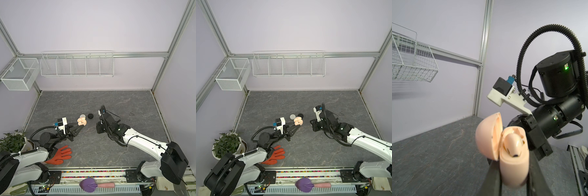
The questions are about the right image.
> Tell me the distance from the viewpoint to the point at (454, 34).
66.5 cm
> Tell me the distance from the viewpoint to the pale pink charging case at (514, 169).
6.5 cm
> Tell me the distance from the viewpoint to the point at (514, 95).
20.8 cm
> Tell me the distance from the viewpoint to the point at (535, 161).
7.6 cm
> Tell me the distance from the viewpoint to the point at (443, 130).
65.6 cm
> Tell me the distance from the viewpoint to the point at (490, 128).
7.7 cm
